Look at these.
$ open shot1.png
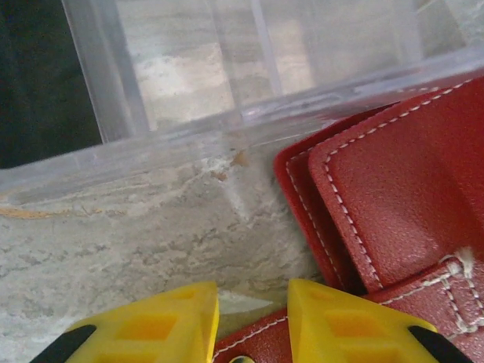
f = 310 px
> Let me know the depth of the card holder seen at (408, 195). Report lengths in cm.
Roughly 8 centimeters
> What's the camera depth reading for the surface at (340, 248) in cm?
Roughly 8 centimeters
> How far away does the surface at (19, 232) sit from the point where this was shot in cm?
Roughly 9 centimeters
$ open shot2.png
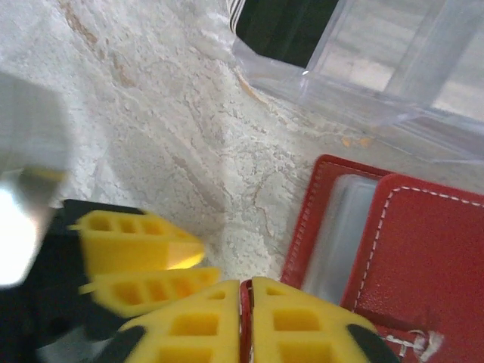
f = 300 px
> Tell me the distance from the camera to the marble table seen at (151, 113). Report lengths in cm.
Roughly 18 centimeters
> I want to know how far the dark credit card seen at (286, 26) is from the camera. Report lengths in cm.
Roughly 14 centimeters
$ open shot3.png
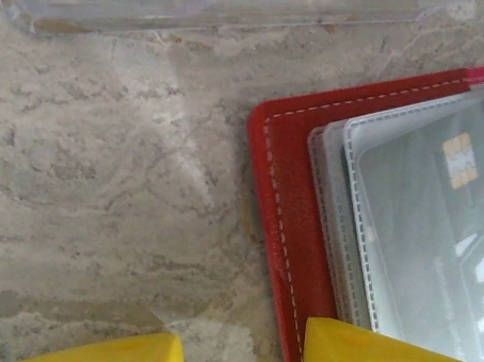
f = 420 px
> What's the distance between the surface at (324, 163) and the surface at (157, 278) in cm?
Roughly 4 centimeters
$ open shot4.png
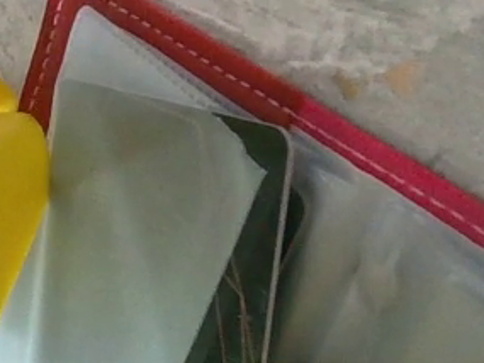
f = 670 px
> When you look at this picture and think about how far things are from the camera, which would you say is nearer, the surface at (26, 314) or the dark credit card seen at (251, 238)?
The dark credit card seen at (251, 238)
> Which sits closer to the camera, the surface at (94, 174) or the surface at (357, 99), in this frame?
The surface at (357, 99)
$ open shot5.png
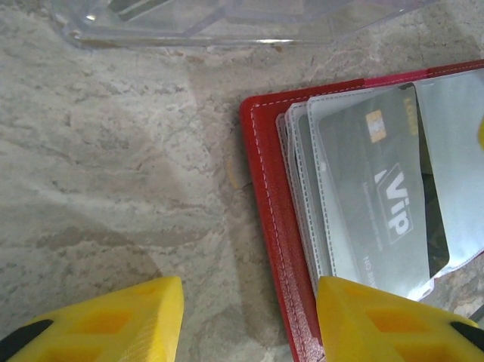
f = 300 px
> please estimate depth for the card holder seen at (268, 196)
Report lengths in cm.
Roughly 10 centimeters
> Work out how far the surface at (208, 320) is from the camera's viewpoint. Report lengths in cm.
Roughly 10 centimeters
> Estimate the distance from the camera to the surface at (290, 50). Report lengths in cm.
Roughly 11 centimeters
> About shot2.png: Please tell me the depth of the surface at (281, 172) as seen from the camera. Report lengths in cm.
Roughly 14 centimeters
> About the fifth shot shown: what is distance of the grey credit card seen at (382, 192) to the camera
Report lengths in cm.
Roughly 12 centimeters
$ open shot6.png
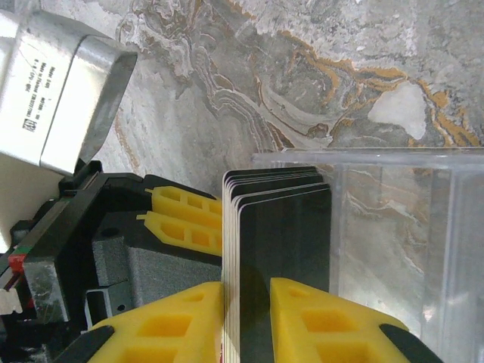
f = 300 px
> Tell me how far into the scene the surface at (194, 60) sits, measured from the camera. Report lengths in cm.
Roughly 18 centimeters
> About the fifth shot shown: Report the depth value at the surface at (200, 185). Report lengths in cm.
Roughly 10 centimeters
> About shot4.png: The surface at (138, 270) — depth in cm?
Roughly 11 centimeters
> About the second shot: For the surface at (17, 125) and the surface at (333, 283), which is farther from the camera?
The surface at (333, 283)
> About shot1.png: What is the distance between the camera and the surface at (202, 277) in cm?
Roughly 9 centimeters
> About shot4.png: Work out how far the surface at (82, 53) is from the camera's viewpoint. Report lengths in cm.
Roughly 12 centimeters
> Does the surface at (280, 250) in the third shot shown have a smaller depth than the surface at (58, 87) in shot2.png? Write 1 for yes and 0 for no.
1
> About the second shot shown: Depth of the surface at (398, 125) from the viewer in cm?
Roughly 12 centimeters
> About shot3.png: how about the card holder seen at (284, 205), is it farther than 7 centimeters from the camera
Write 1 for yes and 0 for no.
1
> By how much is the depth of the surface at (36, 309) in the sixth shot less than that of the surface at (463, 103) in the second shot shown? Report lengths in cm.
2 centimeters
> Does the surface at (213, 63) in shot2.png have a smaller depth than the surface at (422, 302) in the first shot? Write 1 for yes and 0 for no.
0
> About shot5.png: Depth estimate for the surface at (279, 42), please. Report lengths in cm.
Roughly 11 centimeters
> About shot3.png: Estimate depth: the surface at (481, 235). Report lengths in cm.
Roughly 11 centimeters
